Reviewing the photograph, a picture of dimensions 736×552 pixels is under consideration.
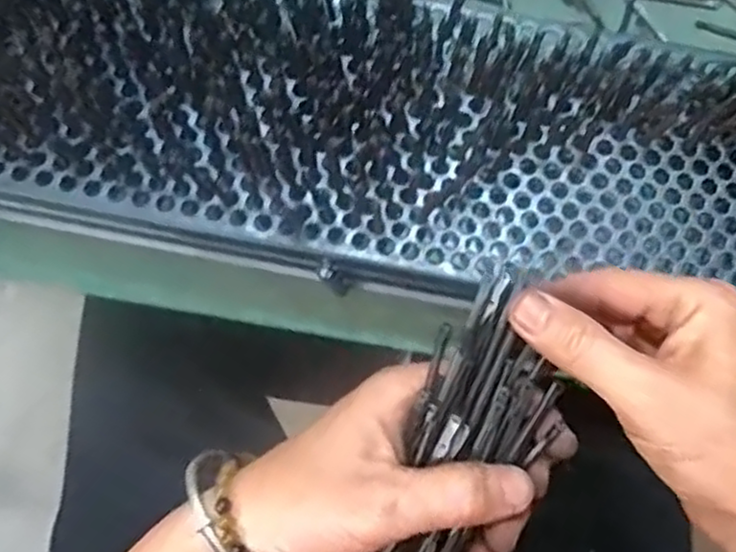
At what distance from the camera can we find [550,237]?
319 mm

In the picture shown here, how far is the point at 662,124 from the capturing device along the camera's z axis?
32.2cm

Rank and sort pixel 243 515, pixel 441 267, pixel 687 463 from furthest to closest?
pixel 441 267 → pixel 243 515 → pixel 687 463

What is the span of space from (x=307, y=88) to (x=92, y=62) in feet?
0.327

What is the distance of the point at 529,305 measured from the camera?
25.2 centimetres

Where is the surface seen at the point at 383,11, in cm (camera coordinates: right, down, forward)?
(0.9, -12.9, 33.3)

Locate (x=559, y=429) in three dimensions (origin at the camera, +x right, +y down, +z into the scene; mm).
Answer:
(73, 57, 260)

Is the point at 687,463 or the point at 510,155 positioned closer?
the point at 687,463

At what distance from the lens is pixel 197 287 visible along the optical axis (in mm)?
424

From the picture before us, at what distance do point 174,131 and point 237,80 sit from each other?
0.039 meters

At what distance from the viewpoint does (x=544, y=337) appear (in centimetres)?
24.5

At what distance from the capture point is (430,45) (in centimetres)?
33.6

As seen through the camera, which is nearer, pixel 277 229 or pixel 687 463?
pixel 687 463

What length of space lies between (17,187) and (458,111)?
213mm

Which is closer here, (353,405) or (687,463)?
(687,463)

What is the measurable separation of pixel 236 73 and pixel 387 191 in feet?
0.314

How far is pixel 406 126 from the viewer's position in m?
0.333

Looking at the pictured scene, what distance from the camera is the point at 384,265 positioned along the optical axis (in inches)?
12.89

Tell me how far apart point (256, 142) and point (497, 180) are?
0.118 m

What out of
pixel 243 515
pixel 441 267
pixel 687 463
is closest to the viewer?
pixel 687 463

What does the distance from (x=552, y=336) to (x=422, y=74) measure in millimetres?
156

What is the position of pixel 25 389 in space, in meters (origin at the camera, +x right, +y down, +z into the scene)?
(-0.480, 0.156, 1.085)

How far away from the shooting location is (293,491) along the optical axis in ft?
0.873
